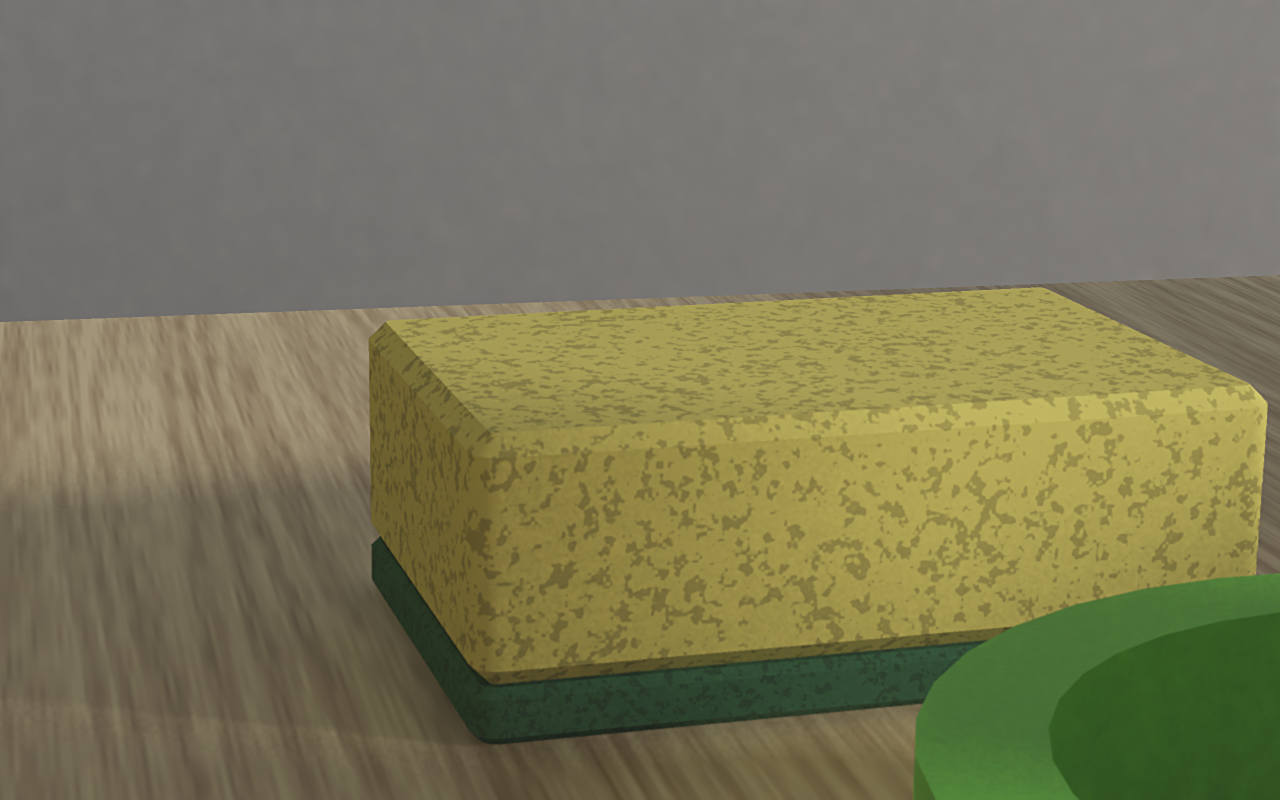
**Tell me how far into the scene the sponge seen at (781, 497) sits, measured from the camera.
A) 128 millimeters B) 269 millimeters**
B

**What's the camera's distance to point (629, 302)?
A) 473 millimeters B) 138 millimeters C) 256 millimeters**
A

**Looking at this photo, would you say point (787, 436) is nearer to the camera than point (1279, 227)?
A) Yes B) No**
A

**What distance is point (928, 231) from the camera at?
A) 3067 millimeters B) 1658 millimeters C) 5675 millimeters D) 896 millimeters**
A

